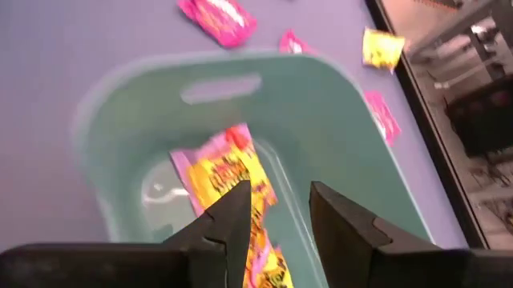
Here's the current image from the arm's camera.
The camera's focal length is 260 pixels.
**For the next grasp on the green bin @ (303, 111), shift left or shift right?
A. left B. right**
B.

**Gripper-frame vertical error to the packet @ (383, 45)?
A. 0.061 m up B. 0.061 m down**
A.

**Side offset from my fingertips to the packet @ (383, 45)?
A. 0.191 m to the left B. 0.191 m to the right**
B.

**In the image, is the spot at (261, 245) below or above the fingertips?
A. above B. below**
B.

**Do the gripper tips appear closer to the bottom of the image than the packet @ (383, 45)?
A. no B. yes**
B.

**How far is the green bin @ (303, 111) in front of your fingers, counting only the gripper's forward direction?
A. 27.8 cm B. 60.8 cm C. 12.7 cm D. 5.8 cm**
C.

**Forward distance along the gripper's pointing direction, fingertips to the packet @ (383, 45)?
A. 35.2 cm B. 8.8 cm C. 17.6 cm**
A.

